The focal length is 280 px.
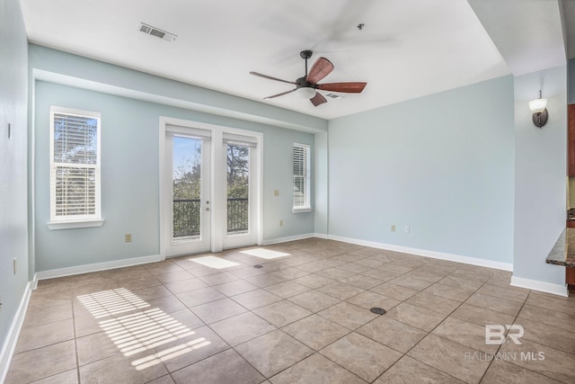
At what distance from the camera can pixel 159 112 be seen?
4629 millimetres

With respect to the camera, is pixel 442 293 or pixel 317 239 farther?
pixel 317 239

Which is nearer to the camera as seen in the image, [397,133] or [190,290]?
[190,290]

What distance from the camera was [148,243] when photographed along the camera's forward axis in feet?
15.0

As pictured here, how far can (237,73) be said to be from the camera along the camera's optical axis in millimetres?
4055

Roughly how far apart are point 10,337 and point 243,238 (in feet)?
12.9

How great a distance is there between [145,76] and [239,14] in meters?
2.11

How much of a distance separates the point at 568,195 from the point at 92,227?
6260 mm

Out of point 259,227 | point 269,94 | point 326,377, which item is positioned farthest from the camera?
point 259,227

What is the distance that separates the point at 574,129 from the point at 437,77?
5.72 feet

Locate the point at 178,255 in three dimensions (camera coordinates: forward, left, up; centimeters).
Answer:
(495, 194, -113)

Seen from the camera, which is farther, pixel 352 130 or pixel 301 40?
pixel 352 130

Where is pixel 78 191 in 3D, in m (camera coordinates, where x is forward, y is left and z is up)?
(3.96, 2.96, 0.01)

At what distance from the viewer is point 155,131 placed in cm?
460

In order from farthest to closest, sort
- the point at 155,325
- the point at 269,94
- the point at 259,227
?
1. the point at 259,227
2. the point at 269,94
3. the point at 155,325

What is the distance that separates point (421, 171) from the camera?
16.5ft

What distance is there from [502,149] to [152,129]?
5.41 m

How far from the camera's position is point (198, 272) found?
4.07 metres

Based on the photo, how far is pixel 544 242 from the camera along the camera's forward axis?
327 centimetres

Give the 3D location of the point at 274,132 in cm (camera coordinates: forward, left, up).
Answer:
(620, 29, 132)

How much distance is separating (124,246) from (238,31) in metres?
3.51

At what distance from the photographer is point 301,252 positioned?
5.35 m

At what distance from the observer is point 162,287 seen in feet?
11.3
